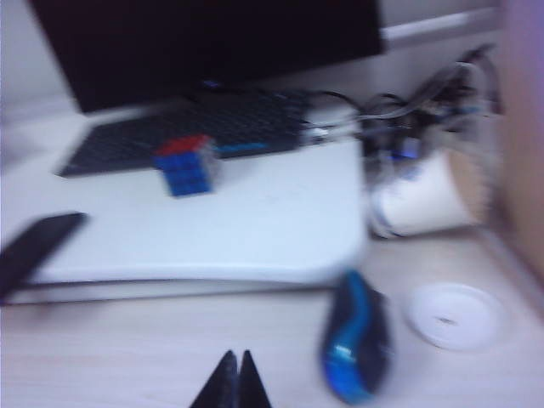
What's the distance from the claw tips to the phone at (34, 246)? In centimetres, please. 44.9 cm, roughly.
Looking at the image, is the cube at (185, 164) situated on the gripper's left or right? The cube at (185, 164)? left.
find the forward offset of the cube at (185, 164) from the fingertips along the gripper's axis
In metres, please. 0.360 m along the approach axis.
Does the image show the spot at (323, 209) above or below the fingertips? In the image, the spot at (323, 209) is above the fingertips.
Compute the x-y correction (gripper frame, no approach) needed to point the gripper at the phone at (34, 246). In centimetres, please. The sideways and vertical offset from the gripper's axis to the phone at (34, 246) is 27.9 cm to the left and 19.8 cm down.
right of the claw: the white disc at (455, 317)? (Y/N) Y
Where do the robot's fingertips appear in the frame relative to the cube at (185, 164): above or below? In the frame, the robot's fingertips are below the cube at (185, 164).
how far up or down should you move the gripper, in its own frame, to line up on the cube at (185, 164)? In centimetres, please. The TCP, moving up or down in the gripper's own frame to center on the cube at (185, 164), needs to go 12.4 cm down.
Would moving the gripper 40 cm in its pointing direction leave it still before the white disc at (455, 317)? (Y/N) N
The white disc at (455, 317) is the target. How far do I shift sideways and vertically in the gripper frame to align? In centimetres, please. The gripper should go 14.6 cm to the right and 15.6 cm down.
